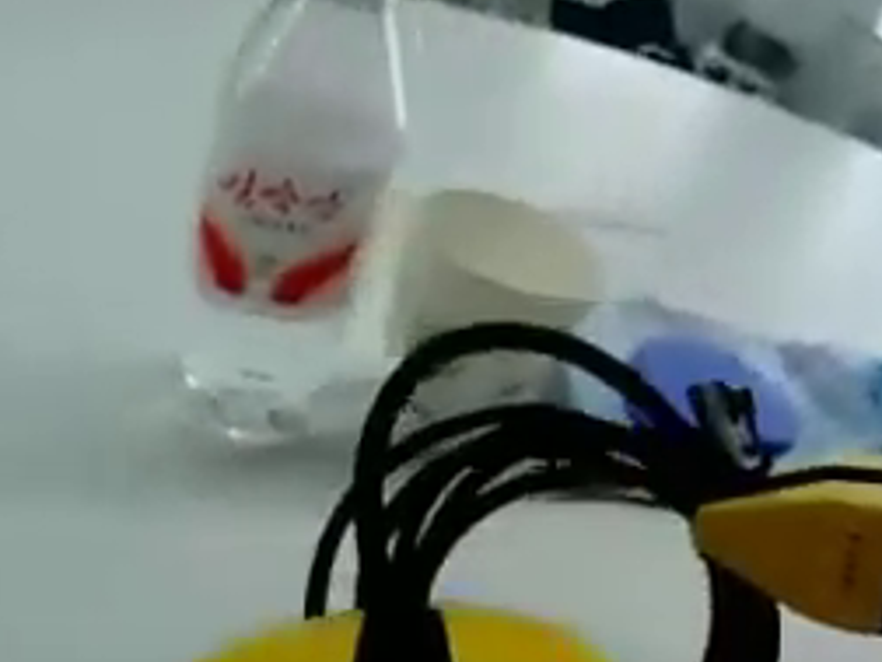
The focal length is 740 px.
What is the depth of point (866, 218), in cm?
79.2
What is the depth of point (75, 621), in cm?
18.1
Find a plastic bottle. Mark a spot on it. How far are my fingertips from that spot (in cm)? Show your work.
Where the fingertips would meet: at (365, 583), depth ≈ 12.4 cm
Plastic bottle: at (309, 141), depth ≈ 19.0 cm
Ahead = object depth − fingertip depth = 19.0 − 12.4 = 6.6 cm
Right of the fingertips ≈ -1.6 cm
Down from the fingertips ≈ -9.1 cm
Straight-line distance = √(ahead² + right² + down²) = √(6.6² + (-1.6)² + (-9.1)²) = 11.4 cm
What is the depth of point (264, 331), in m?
0.22
